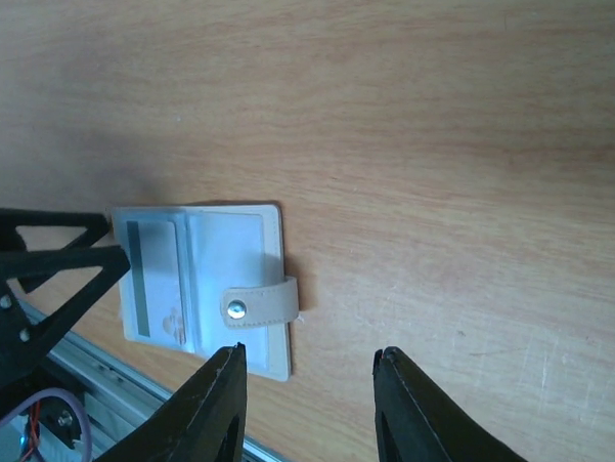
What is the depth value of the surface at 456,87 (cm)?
16.7
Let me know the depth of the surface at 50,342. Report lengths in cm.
21.6
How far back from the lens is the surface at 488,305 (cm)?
17.3
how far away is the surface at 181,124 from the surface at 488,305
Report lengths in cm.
20.7
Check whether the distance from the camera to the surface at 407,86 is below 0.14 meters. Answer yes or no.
no
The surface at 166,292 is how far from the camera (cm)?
27.5
